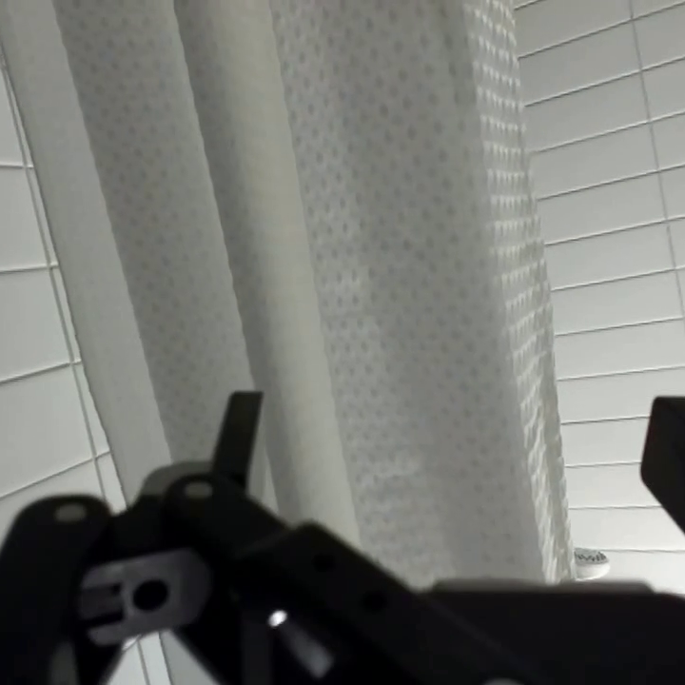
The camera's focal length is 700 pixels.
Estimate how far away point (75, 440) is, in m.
0.529
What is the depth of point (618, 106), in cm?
107.3
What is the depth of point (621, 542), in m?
1.229
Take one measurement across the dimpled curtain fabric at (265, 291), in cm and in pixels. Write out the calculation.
Actual span ≈ 22.5 cm
Edges: (71, 308), (544, 267)
Apparent span = √((544 - 71)² + (308 - 267)²) = 475 px
